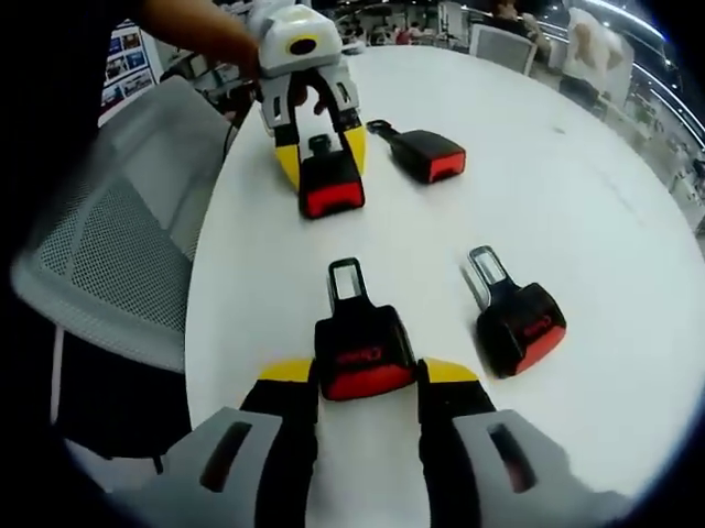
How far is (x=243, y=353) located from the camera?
5.44 inches

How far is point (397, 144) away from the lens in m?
0.219

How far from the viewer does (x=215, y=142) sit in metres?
0.335

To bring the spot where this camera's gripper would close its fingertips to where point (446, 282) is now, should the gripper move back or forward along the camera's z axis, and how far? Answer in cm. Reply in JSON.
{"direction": "forward", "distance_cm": 2.9}

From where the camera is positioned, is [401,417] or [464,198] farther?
[464,198]

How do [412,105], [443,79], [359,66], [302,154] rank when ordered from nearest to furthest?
[302,154] → [412,105] → [443,79] → [359,66]

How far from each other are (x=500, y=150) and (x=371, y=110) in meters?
0.213

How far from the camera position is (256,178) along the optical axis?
0.252 meters

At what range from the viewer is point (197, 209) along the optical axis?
334 millimetres

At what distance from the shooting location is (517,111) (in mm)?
327

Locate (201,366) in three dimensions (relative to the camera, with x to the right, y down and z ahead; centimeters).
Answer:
(-11.8, 7.8, 13.2)

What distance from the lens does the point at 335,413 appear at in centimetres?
11.4

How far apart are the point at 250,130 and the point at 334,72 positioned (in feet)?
0.839

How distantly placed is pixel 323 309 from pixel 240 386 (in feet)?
0.262

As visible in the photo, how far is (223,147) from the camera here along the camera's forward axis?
0.352m

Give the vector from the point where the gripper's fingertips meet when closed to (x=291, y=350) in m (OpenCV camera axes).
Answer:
(-0.047, -0.005, 0.013)

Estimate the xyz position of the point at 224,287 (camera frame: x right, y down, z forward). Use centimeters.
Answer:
(-11.1, 2.1, 17.0)

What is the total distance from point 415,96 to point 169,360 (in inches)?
21.05

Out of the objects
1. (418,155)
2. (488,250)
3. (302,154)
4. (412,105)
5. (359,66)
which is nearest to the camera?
(488,250)

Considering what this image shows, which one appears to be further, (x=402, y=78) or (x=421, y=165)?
(x=402, y=78)

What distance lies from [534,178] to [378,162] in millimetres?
196

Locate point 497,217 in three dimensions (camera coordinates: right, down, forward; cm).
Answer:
(12.6, -4.1, 18.2)

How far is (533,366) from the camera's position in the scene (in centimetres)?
11.1

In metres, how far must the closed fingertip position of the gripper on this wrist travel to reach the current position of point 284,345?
0.054

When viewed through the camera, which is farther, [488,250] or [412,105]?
[412,105]

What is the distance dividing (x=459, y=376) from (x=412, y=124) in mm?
322

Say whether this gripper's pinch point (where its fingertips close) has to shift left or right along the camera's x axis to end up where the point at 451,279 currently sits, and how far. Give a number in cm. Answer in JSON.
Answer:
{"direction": "right", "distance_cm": 6.1}
